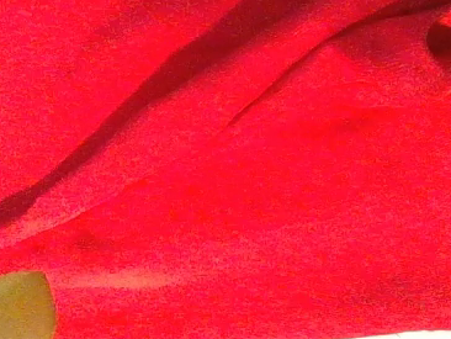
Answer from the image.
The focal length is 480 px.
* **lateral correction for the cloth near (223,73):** left
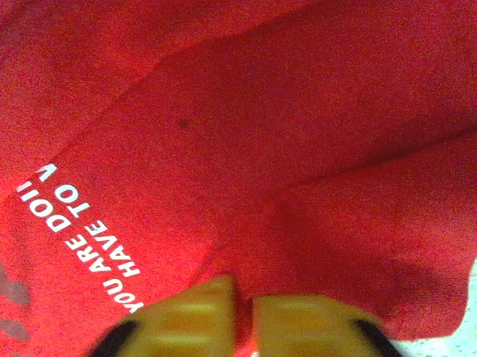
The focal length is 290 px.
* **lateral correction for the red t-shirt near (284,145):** right
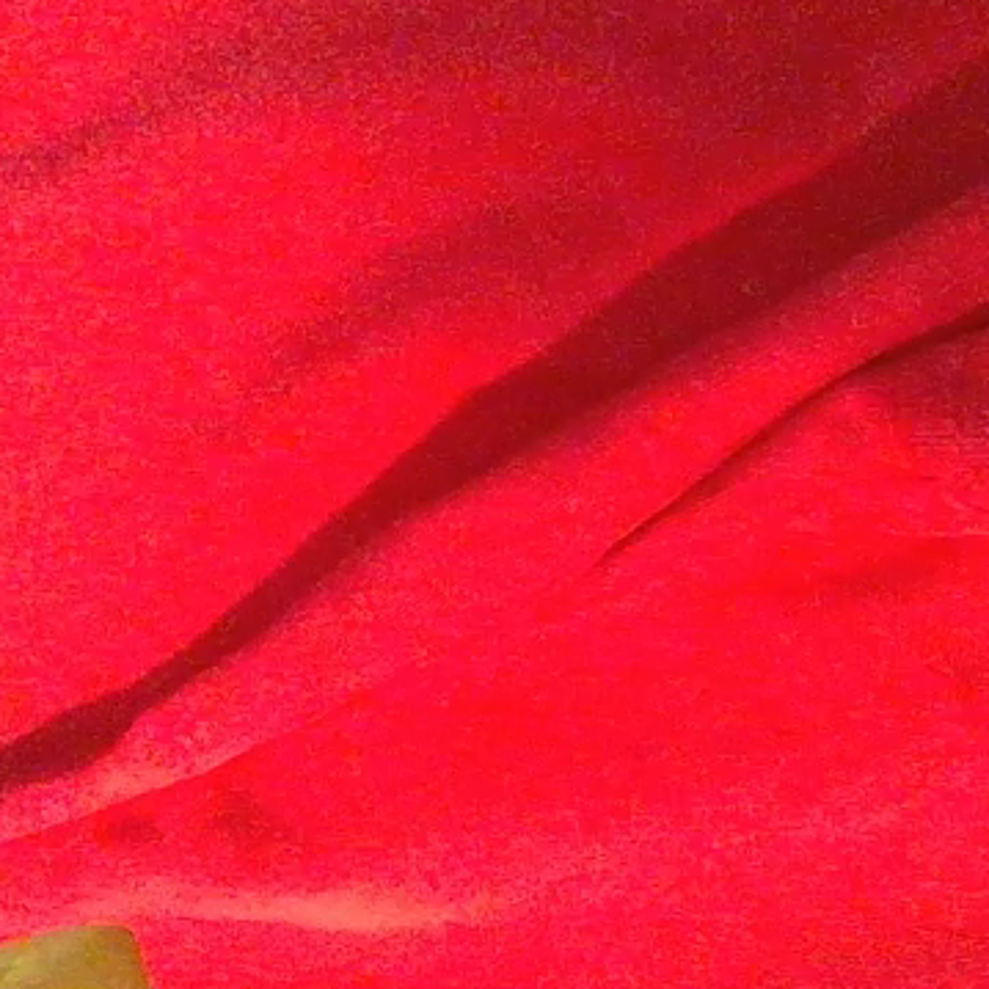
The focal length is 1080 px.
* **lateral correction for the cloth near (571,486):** left
